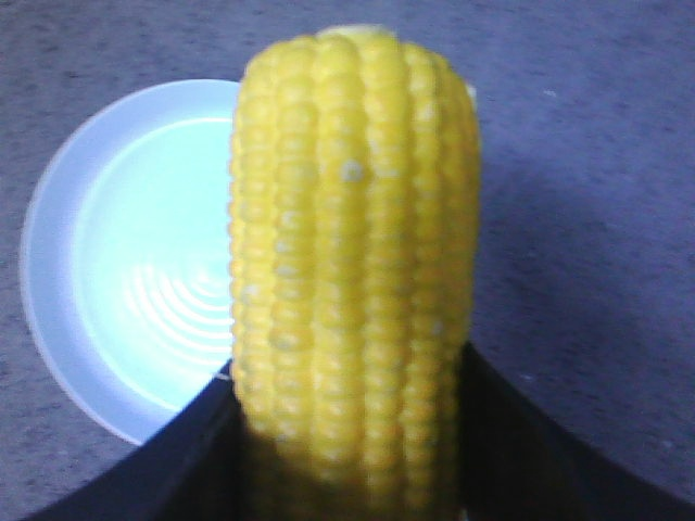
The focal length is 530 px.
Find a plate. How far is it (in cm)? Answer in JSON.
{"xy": [124, 259], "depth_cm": 28.0}
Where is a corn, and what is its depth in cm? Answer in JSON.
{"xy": [355, 145], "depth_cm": 8.4}
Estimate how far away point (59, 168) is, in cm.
27.2
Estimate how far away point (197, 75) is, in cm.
29.3
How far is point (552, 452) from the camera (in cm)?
7.4
